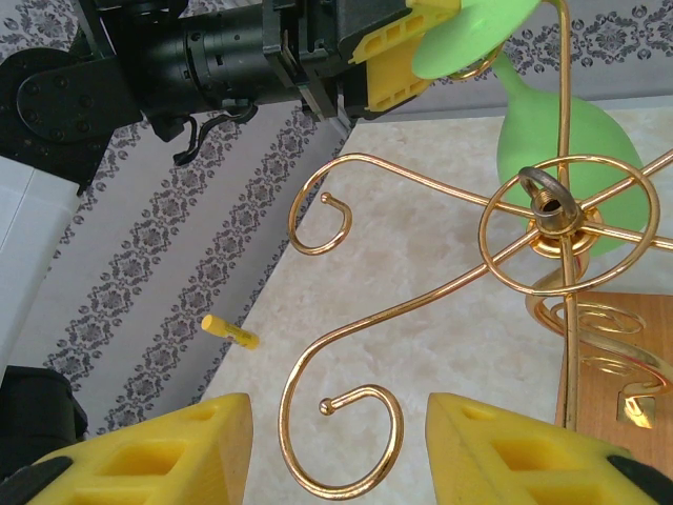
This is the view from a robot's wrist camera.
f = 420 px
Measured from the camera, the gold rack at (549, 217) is 5.4 inches away.
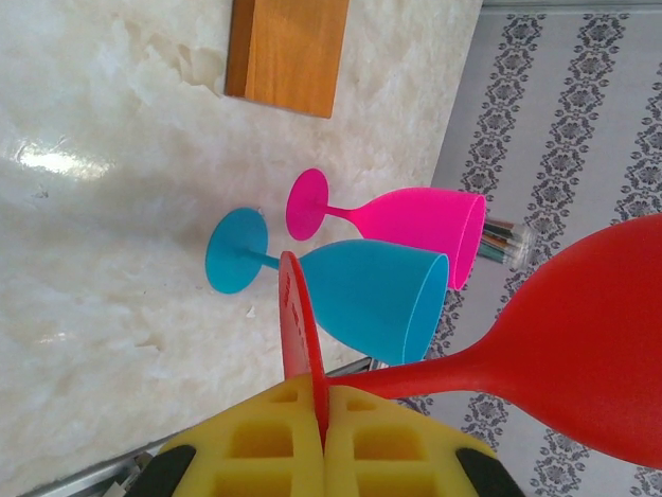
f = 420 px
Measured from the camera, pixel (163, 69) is 9.7 inches away.
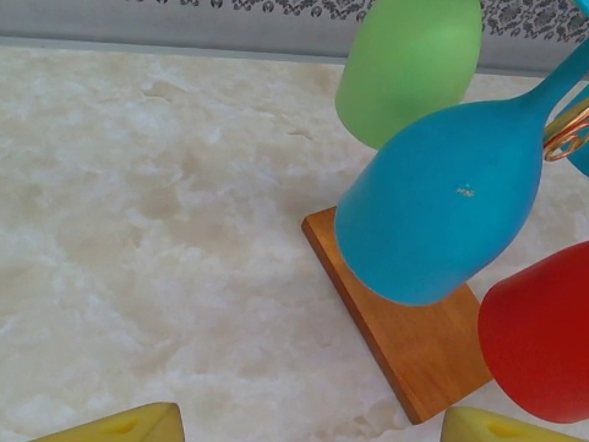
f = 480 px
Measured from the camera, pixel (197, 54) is 22.7 inches away.
